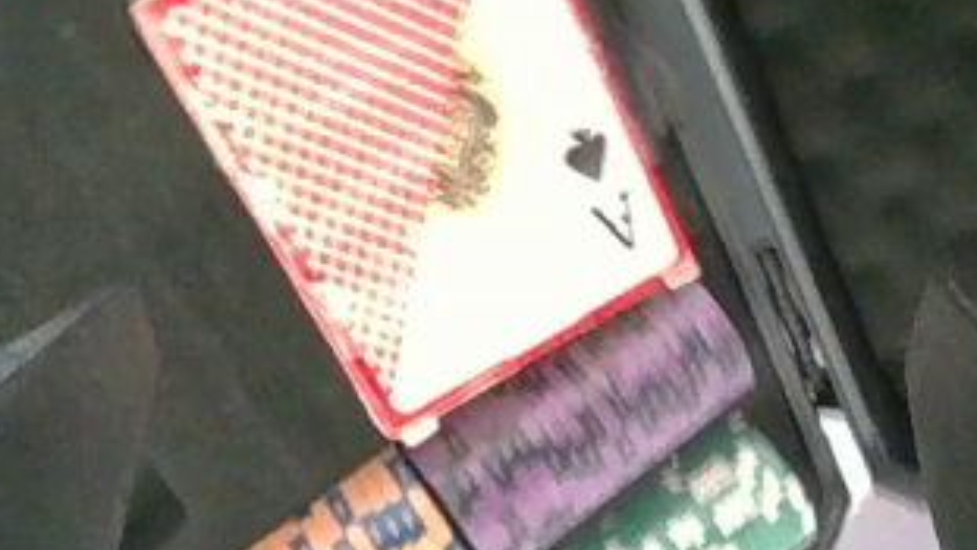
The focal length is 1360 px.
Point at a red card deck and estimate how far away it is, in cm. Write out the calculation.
Pixel: (406, 108)
Endpoints: (261, 228), (594, 38)
Apparent size = √((594 - 261)² + (228 - 38)²) = 383 px
Physical size ≈ 6.6 cm
Distance from the camera = focal length · physical size / apparent size = 1360 · 6.6 / 383 = 23.4 cm
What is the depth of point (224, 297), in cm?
24.0
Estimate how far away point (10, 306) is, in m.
0.229
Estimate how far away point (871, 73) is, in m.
0.283
